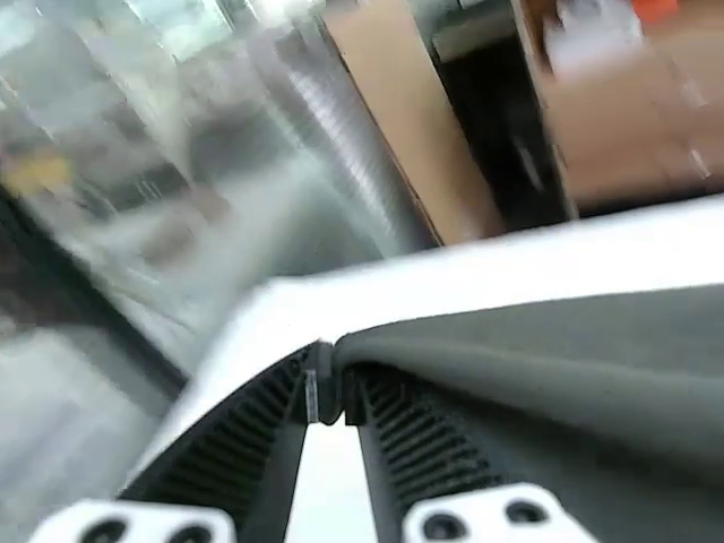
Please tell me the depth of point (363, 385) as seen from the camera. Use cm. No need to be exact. The depth of point (363, 385) is 11 cm.
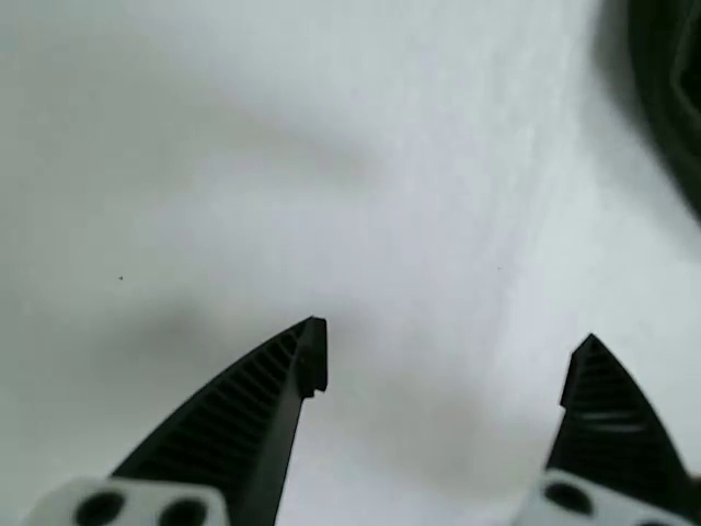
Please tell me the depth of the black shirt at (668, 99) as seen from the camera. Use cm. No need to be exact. The depth of the black shirt at (668, 99) is 15 cm.
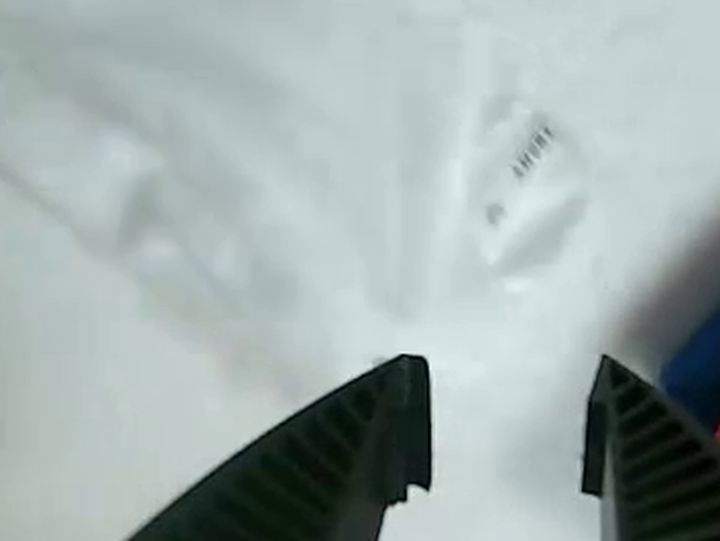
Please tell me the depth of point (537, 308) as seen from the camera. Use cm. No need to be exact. The depth of point (537, 308) is 25 cm.
